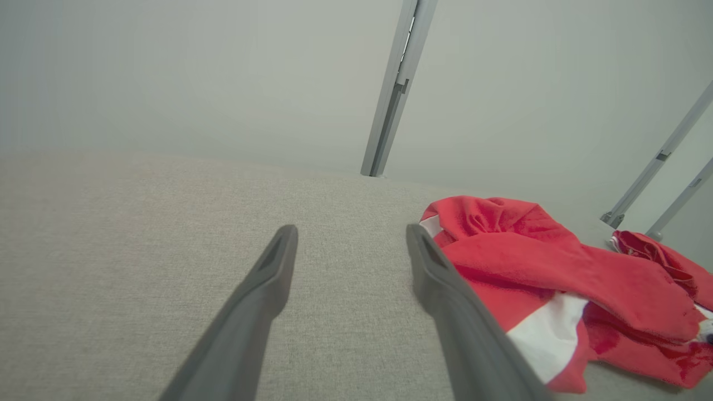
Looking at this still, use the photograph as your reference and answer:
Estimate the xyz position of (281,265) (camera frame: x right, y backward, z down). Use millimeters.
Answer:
(-23, -82, 15)

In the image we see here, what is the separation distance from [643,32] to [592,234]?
64.4 centimetres

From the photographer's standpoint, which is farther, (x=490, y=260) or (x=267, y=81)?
(x=267, y=81)

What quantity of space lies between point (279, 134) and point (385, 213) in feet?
1.426

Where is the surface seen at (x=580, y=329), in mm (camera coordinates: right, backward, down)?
(169, -202, 87)

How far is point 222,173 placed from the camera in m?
0.359

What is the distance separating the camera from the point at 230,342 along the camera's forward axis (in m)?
0.061

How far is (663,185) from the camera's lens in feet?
2.847

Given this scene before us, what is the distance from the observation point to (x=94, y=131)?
58.5 centimetres

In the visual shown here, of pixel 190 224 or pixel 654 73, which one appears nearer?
pixel 190 224

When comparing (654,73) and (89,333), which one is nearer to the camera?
(89,333)

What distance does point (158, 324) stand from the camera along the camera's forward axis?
17.4 centimetres

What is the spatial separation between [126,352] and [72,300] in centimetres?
6.1

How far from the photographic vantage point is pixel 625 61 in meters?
0.693

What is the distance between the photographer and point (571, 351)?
183 millimetres

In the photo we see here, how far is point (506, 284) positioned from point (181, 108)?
69.8 cm

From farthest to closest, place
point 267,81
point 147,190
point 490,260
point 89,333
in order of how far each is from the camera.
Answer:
point 267,81, point 147,190, point 490,260, point 89,333

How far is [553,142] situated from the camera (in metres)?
0.808

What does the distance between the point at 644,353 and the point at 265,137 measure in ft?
2.345

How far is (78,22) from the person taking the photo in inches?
18.69

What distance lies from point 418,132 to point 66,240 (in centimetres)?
70.3

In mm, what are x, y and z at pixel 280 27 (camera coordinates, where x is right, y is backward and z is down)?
(-157, -544, -383)

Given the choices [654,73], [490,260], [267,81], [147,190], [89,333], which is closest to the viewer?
[89,333]
